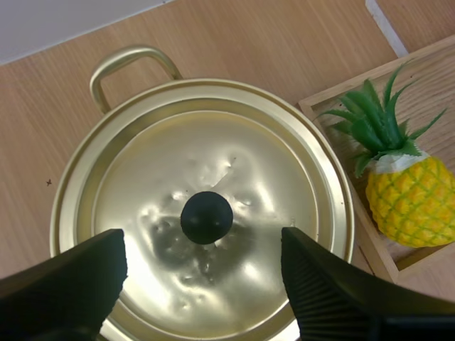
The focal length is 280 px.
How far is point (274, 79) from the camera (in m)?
0.26
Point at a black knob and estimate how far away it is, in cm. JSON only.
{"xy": [206, 218], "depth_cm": 14.3}
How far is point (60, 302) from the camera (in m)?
0.07
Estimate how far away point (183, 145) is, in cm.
16.8
